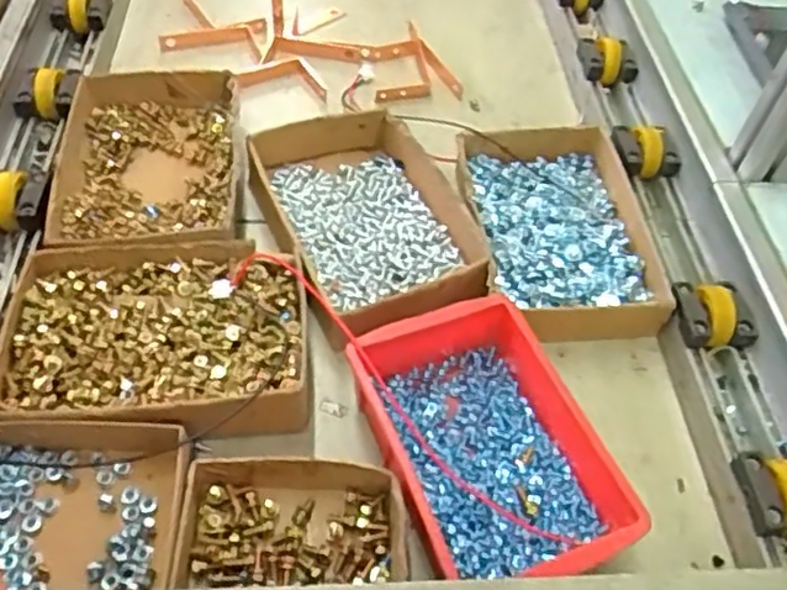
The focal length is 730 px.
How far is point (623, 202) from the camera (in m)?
0.626
